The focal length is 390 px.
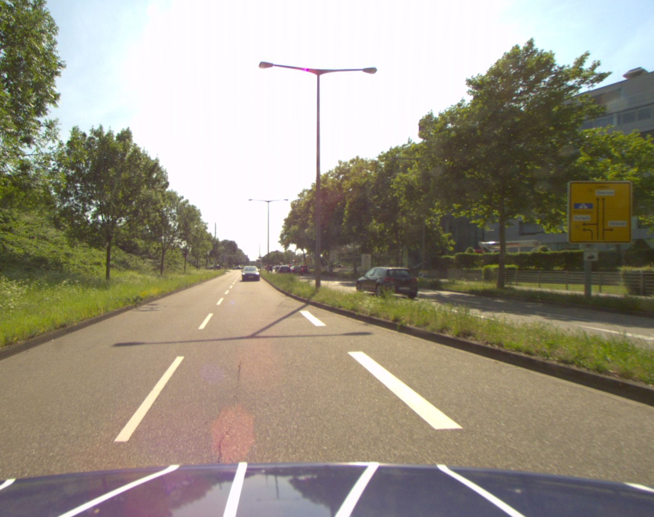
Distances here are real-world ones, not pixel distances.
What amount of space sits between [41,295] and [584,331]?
1729 centimetres

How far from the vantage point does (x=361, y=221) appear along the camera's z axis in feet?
125

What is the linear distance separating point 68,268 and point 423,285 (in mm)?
21003

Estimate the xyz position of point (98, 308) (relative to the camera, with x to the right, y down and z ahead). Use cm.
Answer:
(-704, 153, 1064)

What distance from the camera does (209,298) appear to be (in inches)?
728

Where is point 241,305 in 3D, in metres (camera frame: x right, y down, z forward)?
(-3.61, 1.91, 15.28)

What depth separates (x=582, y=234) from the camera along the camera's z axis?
19324mm

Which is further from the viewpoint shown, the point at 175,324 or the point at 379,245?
the point at 379,245

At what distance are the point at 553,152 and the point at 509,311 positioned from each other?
12.7m

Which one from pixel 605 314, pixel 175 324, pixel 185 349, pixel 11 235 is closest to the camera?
pixel 185 349

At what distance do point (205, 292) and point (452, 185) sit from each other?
50.0 feet

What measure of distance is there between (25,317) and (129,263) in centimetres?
2606

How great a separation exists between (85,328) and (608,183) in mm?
25754

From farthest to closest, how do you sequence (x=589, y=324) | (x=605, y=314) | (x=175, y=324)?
(x=605, y=314), (x=589, y=324), (x=175, y=324)

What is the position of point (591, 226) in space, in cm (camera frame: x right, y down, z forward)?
(1083, -131, 1951)

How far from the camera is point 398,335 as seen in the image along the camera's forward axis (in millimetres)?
8910

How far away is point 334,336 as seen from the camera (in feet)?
28.9

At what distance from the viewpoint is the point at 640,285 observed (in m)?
27.2

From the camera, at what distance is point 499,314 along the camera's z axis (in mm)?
14848

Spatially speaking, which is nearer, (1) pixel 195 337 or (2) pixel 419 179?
(1) pixel 195 337

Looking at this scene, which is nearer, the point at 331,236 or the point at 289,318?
the point at 289,318

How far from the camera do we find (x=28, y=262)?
1895 cm

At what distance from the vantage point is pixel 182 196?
1462 inches
